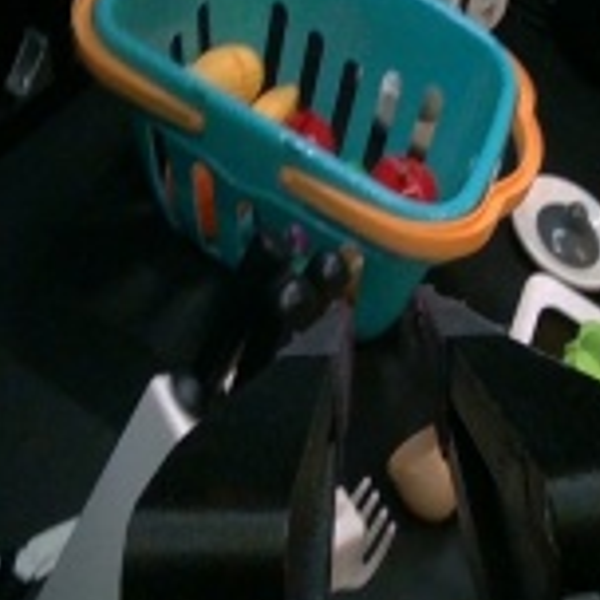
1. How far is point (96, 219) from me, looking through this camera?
38.6 cm.
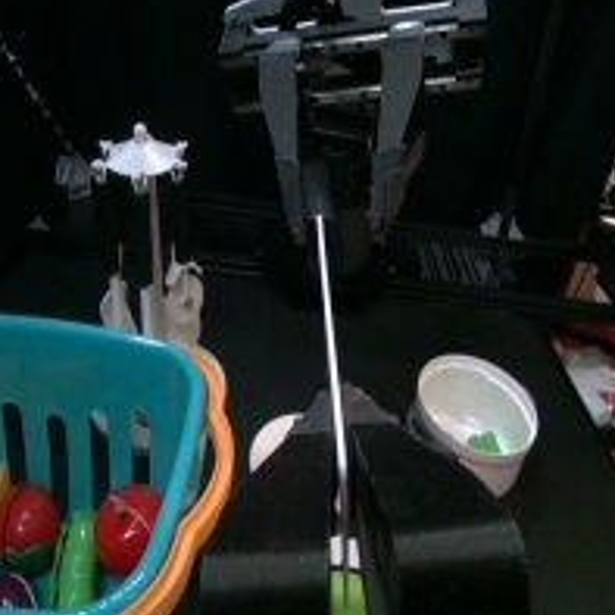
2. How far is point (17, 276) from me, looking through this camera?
53.0 cm.
